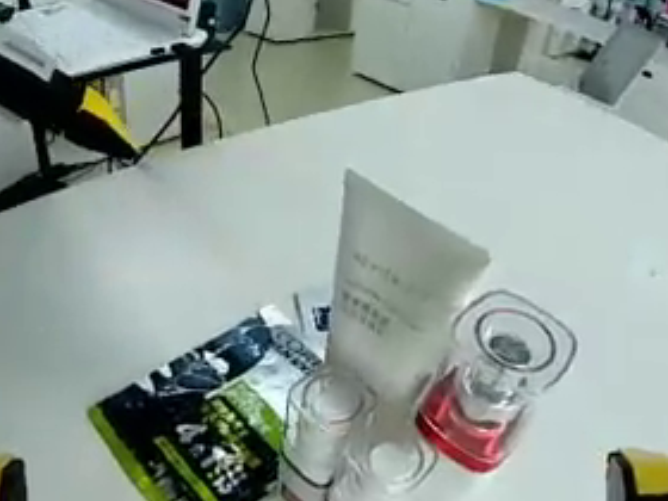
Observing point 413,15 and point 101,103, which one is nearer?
point 101,103

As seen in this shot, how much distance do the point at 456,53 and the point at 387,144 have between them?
2173 mm

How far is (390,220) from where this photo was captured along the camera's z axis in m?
0.164

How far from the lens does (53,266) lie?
1.236 ft

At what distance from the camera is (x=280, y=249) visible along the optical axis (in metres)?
0.433

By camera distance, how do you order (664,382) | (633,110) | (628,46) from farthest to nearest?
(633,110)
(628,46)
(664,382)

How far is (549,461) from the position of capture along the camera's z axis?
0.286 meters

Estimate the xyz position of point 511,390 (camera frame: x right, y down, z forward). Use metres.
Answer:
(0.056, 0.044, 0.148)

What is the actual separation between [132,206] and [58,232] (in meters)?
0.078

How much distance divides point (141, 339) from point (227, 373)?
0.225 feet

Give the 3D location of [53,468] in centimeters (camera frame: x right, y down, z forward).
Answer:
(-16.1, 12.8, 24.0)

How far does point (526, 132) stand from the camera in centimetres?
74.0

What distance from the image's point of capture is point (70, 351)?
311 millimetres

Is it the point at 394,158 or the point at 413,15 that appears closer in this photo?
the point at 394,158

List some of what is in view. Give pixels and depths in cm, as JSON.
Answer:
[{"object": "white squeeze tube", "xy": [397, 289], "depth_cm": 16.9}]

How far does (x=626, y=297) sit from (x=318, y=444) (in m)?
0.392

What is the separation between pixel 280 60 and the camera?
127.70 inches

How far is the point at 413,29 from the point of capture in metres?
2.642
